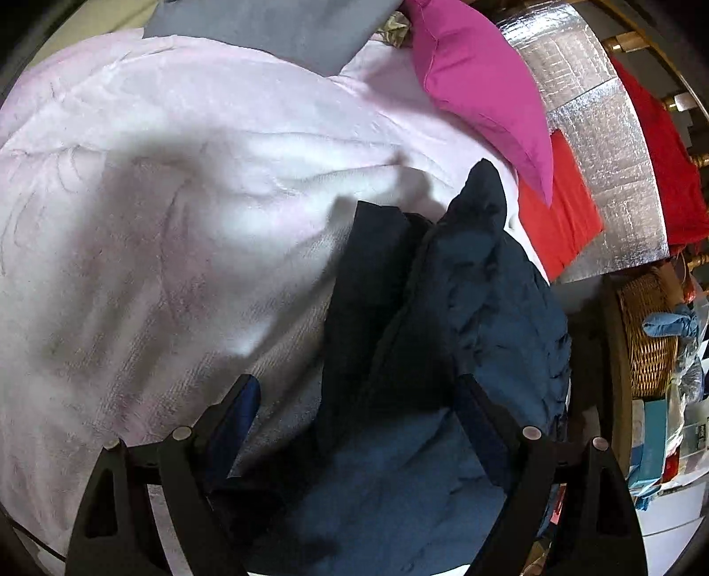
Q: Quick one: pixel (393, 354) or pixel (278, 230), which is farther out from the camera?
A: Pixel (278, 230) sits farther back.
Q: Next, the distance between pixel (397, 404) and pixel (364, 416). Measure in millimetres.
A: About 14 mm apart.
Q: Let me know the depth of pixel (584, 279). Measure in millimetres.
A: Pixel (584, 279) sits about 782 mm away.
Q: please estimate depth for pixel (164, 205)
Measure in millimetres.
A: Maybe 107 mm.
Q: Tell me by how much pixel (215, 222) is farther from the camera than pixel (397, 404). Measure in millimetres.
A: That's about 21 mm.
